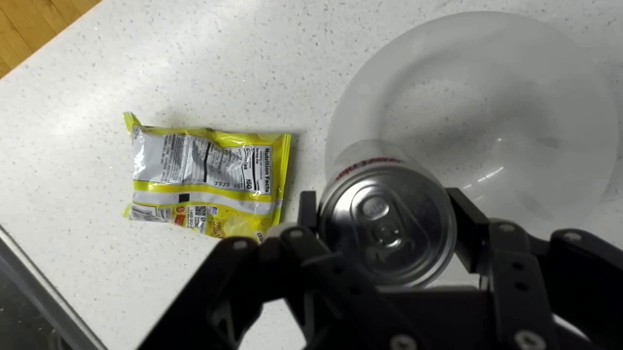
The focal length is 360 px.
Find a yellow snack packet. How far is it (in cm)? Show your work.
Location: (210, 180)
Endpoints: (133, 169), (284, 189)
Size in pixels = √((284 - 133)² + (189 - 169)²) = 152 px
True size ≈ 13.4 cm
Depth = focal length · true size / size in pixels = 360 · 13.4 / 152 = 31.7 cm
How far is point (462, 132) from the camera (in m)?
0.335
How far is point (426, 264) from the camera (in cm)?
14.7
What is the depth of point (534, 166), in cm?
33.2
